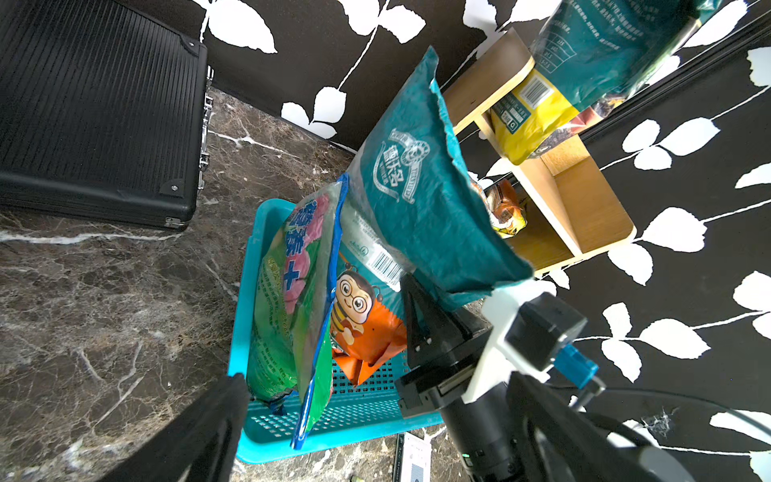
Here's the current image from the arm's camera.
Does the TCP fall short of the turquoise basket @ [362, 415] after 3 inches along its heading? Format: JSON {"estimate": true}
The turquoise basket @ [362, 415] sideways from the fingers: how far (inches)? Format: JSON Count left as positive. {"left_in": 0.8}
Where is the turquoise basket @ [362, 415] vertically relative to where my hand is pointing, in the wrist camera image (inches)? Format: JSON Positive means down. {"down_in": 10.1}
